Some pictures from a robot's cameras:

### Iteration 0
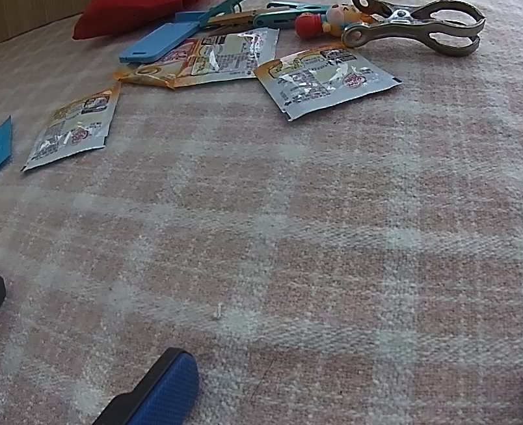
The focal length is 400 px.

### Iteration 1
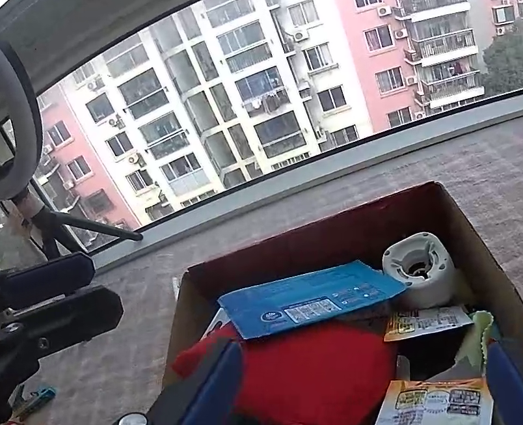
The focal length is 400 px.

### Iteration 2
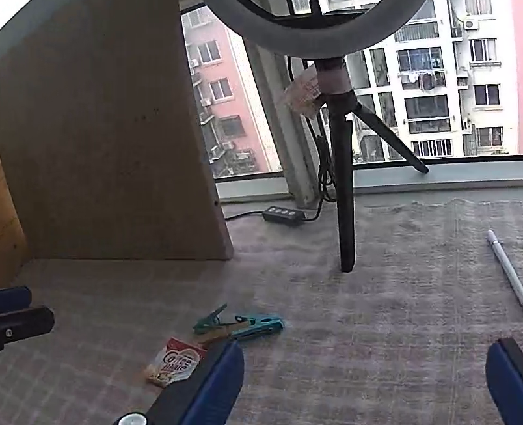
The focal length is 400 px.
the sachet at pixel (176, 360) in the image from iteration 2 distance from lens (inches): 15.6
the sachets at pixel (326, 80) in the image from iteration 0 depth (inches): 7.9
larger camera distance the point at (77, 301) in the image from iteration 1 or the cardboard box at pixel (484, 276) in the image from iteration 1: cardboard box at pixel (484, 276) in the image from iteration 1
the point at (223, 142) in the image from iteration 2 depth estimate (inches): 24.6
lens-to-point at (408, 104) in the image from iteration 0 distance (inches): 7.0
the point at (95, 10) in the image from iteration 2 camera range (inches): 18.4
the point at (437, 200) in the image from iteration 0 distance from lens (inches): 5.5
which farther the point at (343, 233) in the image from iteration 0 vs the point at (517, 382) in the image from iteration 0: point at (343, 233) in the image from iteration 0
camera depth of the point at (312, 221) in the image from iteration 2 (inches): 20.8
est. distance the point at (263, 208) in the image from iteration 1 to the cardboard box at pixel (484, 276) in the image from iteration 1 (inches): 14.8
